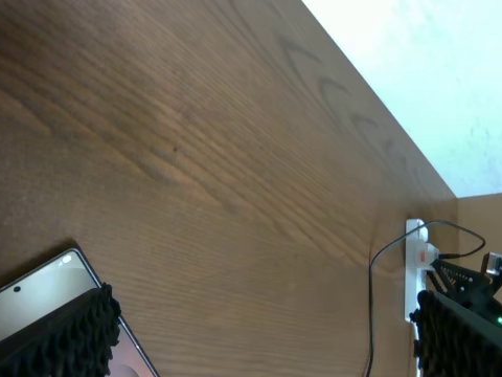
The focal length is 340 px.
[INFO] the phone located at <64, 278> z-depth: 22.4cm
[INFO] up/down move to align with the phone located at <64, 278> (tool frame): Down 7.9cm
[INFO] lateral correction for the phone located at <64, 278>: Left 13.9cm
